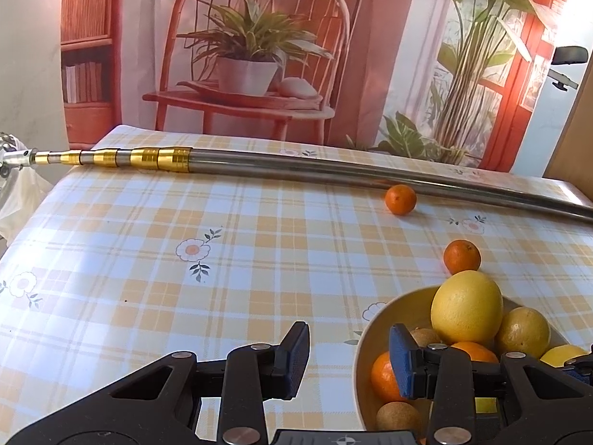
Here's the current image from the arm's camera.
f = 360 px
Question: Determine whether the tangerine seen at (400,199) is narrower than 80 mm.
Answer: yes

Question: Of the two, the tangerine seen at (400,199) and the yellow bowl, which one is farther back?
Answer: tangerine

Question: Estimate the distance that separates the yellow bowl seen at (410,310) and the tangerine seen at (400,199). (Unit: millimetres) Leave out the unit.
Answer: 164

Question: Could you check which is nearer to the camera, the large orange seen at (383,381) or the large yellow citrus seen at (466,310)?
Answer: large orange

